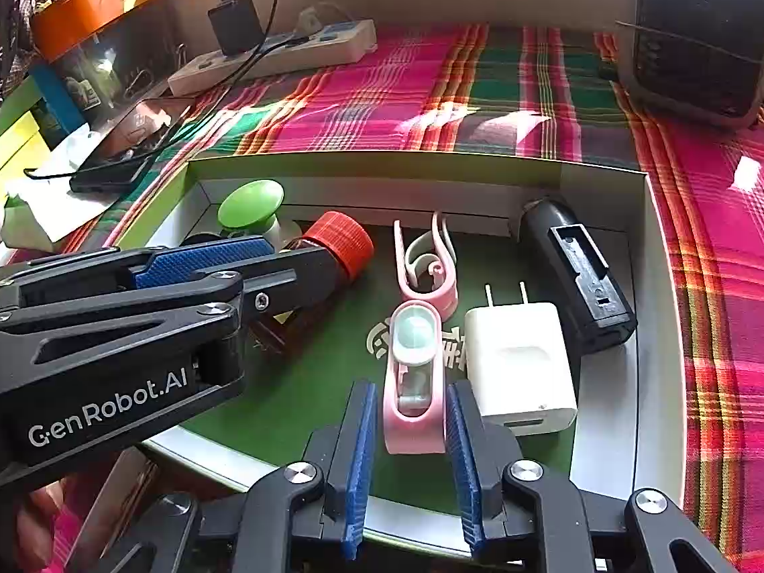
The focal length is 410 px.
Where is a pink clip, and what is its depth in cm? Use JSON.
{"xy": [430, 252], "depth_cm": 16.5}
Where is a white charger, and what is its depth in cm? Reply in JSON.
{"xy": [516, 349], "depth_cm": 12.5}
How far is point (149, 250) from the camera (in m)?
0.131
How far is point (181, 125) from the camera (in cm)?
34.4
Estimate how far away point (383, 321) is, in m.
0.164
